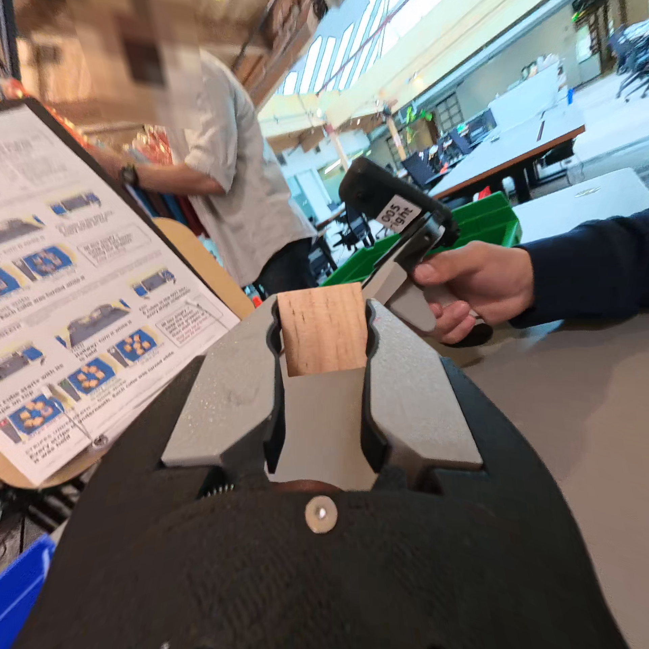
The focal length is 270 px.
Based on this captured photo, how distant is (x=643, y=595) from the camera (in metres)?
0.12

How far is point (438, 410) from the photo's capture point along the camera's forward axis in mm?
75

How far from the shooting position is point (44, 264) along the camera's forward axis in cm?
34.2

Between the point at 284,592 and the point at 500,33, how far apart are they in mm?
7672

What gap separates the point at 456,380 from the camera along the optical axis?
8.4 centimetres

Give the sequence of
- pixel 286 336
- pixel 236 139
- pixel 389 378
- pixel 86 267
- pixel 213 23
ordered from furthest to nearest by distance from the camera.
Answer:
pixel 213 23 → pixel 236 139 → pixel 86 267 → pixel 286 336 → pixel 389 378

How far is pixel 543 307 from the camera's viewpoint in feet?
0.80

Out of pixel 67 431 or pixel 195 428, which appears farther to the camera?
pixel 67 431

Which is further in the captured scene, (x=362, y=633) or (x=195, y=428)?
(x=195, y=428)

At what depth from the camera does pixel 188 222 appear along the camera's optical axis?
3.747 ft

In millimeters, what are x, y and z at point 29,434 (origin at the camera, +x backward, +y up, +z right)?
(-288, -116, -312)

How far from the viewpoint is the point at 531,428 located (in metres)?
0.21

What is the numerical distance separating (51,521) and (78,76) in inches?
168.55

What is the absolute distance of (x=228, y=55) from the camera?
391.3 cm

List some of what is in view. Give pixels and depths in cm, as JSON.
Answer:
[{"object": "blue bin", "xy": [17, 597], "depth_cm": 22.5}]

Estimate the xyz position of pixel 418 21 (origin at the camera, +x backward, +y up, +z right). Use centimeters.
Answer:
(-495.9, 552.6, 170.8)

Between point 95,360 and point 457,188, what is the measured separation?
1.80 meters
